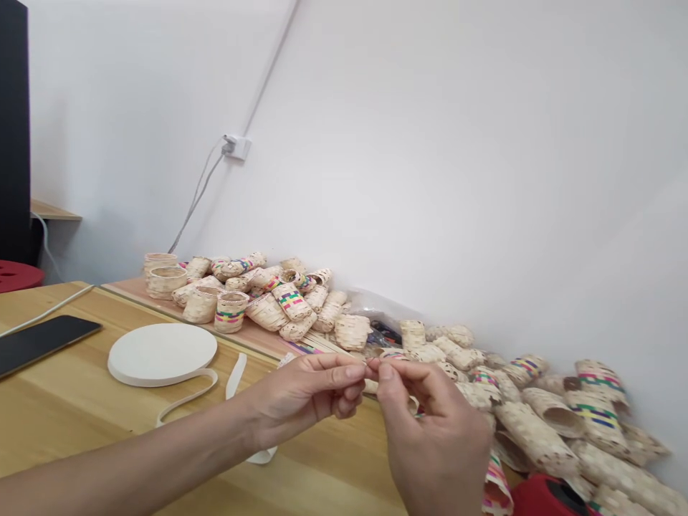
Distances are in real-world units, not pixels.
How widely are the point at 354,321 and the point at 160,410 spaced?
1.407ft

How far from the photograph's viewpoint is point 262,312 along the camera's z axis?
0.532m

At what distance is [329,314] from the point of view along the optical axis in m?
0.654

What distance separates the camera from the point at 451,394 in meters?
0.166

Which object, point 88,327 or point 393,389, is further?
point 88,327

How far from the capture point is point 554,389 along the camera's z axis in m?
0.590

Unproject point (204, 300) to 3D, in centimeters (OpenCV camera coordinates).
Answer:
(-32.0, 12.9, 48.2)

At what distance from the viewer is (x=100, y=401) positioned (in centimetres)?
26.8

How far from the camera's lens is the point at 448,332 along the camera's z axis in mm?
726

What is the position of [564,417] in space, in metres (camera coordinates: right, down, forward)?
(0.439, 0.427, 0.507)

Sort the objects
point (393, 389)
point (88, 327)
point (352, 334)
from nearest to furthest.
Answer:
1. point (393, 389)
2. point (88, 327)
3. point (352, 334)

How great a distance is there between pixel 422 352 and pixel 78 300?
79.9 cm

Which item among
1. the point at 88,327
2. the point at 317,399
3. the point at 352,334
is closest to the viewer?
the point at 317,399

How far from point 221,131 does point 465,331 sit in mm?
1156

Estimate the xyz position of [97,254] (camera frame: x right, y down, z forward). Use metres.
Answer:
(-1.117, -0.019, 0.905)

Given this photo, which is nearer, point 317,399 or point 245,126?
point 317,399

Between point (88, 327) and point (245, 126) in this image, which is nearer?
point (88, 327)

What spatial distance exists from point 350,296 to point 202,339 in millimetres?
499

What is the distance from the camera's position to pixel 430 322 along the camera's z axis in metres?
0.814

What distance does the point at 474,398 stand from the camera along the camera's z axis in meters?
0.453

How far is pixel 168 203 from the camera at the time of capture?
33.14 inches

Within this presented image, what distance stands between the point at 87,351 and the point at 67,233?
1070 millimetres

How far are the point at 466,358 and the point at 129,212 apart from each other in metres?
1.373
